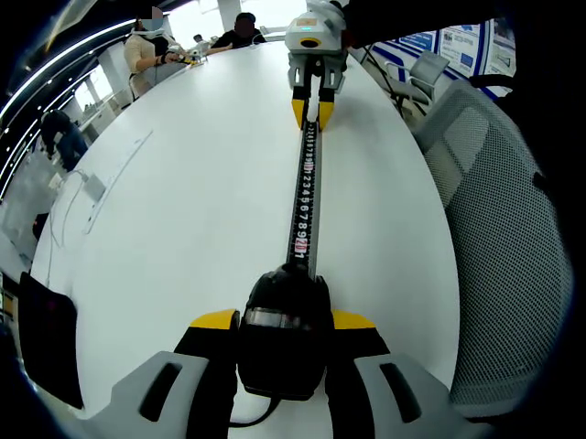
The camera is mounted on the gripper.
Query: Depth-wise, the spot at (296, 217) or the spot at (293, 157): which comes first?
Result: The spot at (296, 217)
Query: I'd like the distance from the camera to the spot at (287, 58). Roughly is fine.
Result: 623 millimeters
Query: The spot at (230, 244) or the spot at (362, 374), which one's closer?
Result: The spot at (362, 374)
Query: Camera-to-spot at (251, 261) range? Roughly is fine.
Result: 185 millimeters
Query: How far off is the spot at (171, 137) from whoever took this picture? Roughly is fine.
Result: 333 millimeters
